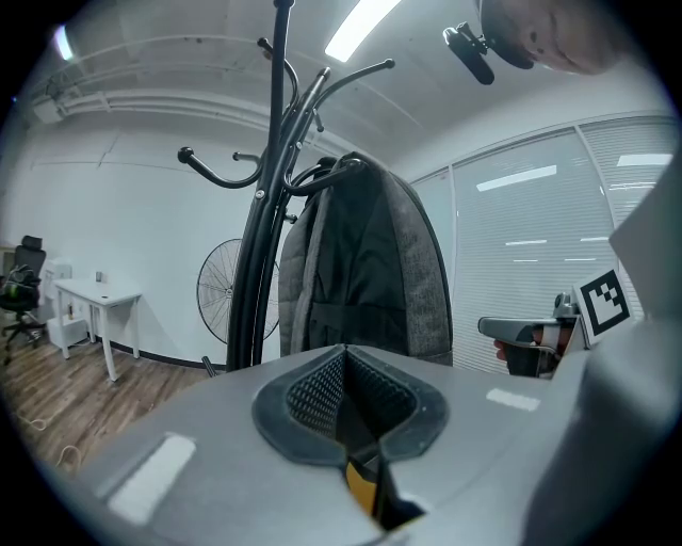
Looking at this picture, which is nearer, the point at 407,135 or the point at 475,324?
the point at 475,324

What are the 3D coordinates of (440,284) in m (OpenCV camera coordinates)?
(0.082, 0.012, 0.123)

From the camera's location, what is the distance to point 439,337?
0.12 metres

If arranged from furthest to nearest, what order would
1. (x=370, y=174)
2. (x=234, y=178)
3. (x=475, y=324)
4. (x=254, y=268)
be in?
(x=234, y=178), (x=475, y=324), (x=254, y=268), (x=370, y=174)

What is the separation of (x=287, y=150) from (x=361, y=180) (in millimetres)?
122

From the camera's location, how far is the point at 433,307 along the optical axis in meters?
0.12

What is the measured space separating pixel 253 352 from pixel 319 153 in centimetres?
240.3

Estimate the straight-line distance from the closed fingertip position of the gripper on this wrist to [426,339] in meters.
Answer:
0.06

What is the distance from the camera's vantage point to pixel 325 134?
1356 millimetres

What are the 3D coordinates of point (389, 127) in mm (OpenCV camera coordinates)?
(652, -1994, 1752)

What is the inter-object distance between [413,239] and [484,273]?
1.12 m

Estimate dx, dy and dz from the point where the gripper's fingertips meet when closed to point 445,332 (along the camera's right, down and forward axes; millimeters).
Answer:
(80, -1, 8)

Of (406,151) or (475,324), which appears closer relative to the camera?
(475,324)

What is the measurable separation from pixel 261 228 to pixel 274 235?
20 mm

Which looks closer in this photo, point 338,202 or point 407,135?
point 338,202

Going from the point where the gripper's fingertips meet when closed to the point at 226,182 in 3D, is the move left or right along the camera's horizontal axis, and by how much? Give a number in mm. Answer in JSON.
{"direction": "left", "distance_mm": 161}

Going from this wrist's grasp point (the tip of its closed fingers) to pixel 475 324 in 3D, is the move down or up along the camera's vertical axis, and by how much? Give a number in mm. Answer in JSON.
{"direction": "down", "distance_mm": 299}

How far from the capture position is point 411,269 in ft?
0.43

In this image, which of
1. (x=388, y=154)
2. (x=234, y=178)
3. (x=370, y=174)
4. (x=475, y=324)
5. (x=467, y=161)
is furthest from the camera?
(x=388, y=154)

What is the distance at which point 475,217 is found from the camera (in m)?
0.92

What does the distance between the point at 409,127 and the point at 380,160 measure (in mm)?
573

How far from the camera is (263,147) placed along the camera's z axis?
1562 mm

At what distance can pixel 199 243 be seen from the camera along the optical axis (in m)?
1.29

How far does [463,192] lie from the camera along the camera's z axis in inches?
39.61

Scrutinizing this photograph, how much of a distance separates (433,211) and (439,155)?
0.58 meters

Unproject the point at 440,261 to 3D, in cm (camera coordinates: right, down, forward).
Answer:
(8.5, -0.7, 12.7)

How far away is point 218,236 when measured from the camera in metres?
1.38
